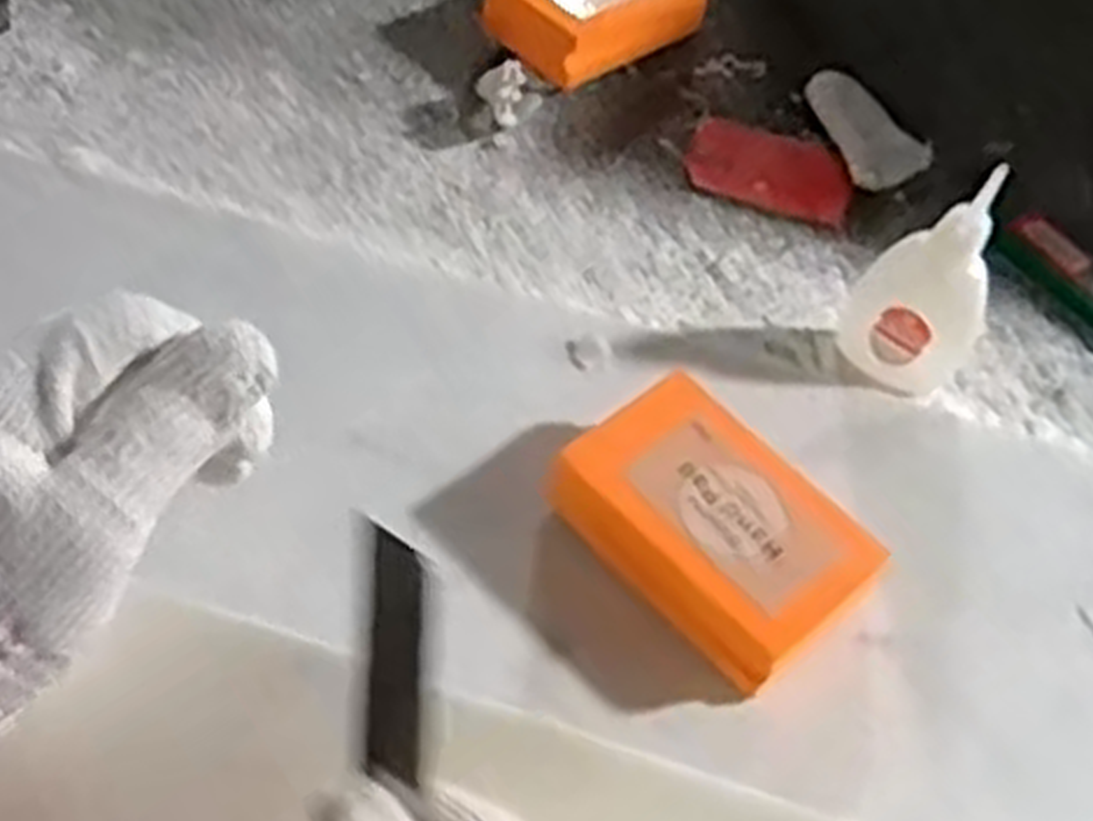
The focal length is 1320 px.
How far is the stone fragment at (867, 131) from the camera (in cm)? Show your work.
Edge pixels: (805, 84), (912, 181)
Real size: about 6.4 cm
Size in pixels = sqrt((912 - 805)^2 + (181 - 84)^2) = 144 px
Distance from the camera = focal length * real size / size in pixels = 1320 * 6.4 / 144 = 58.7 cm
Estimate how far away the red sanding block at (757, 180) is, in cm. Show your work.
Edge pixels: (684, 147), (853, 193)
Real size: about 7.7 cm
Size in pixels = sqrt((853 - 684)^2 + (193 - 147)^2) = 175 px
Distance from the camera = focal length * real size / size in pixels = 1320 * 7.7 / 175 = 58.1 cm
